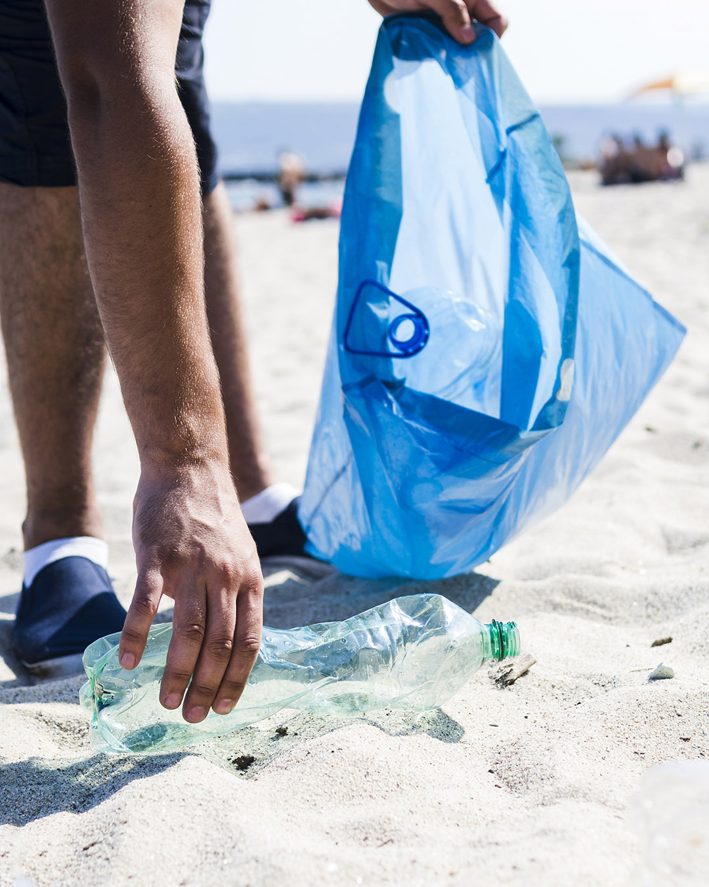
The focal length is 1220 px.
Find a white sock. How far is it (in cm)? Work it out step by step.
Position in the image: (64, 551)
Opposite edges: (25, 562), (106, 545)
Size in the image = sqrt((106 - 25)^2 + (562 - 545)^2) = 83 px
True size: about 7.9 cm
Depth = focal length * true size / size in the image = 1220 * 7.9 / 83 = 116.1 cm
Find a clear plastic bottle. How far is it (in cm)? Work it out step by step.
Position in the image: (301, 672)
Opposite edges: (88, 707), (518, 633)
Size in the image = sqrt((518 - 88)^2 + (707 - 633)^2) = 436 px
True size: about 35.1 cm
Depth = focal length * true size / size in the image = 1220 * 35.1 / 436 = 98.2 cm
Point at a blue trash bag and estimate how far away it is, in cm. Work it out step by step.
Position in the image: (463, 321)
Opposite edges: (453, 574), (480, 28)
Size in the image = sqrt((480 - 453)^2 + (574 - 28)^2) = 547 px
True size: about 49.8 cm
Depth = focal length * true size / size in the image = 1220 * 49.8 / 547 = 111.1 cm
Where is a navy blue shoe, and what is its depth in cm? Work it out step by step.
Position in the image: (65, 615)
Opposite edges: (29, 669), (98, 565)
Size in the image = sqrt((98 - 29)^2 + (669 - 565)^2) = 125 px
True size: about 11.3 cm
Depth = focal length * true size / size in the image = 1220 * 11.3 / 125 = 110.3 cm
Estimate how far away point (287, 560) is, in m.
1.279
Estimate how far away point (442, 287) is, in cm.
115.0
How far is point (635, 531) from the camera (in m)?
1.256
